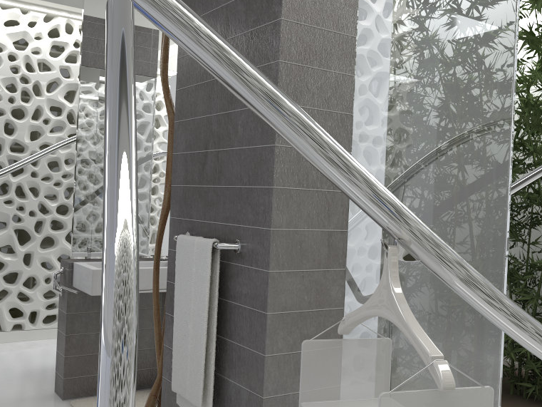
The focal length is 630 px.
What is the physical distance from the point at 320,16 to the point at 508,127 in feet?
3.41

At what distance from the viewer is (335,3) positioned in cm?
211

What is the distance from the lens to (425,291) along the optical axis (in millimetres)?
2378

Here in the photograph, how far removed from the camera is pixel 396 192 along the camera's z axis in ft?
7.49

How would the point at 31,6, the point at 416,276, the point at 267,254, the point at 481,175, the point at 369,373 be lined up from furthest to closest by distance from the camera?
1. the point at 31,6
2. the point at 481,175
3. the point at 416,276
4. the point at 267,254
5. the point at 369,373

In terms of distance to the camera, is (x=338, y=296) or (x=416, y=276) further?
(x=416, y=276)

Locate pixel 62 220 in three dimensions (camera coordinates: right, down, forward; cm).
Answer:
(-203, 17, 626)

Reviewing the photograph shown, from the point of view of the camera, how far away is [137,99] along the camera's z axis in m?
4.27

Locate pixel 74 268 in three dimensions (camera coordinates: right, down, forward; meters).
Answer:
(-1.20, 0.40, 3.93)

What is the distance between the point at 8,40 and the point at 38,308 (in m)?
2.52

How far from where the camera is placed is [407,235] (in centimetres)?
112

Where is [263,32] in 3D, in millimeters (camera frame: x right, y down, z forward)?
(-23, -563, 2083)

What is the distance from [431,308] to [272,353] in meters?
0.72

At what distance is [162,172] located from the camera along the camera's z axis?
4381mm

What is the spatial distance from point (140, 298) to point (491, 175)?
98.7 inches

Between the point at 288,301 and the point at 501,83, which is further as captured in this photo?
the point at 501,83

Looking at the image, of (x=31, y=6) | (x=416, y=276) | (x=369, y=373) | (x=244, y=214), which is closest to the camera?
(x=369, y=373)

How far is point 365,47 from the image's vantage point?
2.18 m

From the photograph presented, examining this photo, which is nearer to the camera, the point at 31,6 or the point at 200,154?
the point at 200,154

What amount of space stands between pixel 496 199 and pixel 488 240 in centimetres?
17

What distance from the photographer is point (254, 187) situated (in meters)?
2.09

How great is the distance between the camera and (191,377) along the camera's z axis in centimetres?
224

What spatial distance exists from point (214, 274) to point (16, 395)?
97.3 inches
